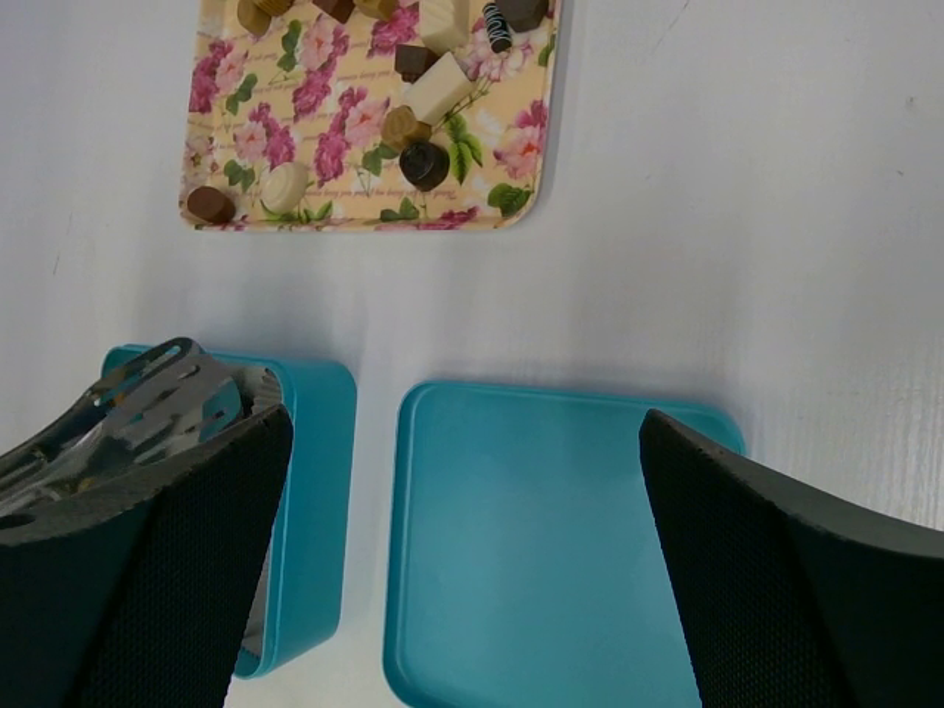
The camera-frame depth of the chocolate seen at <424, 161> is 32.7 cm.
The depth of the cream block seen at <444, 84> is 31.9 cm.
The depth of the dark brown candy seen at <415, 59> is 32.8 cm.
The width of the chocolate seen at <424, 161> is 2.7 cm.
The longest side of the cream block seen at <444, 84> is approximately 3.5 cm.
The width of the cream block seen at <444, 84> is 2.4 cm.
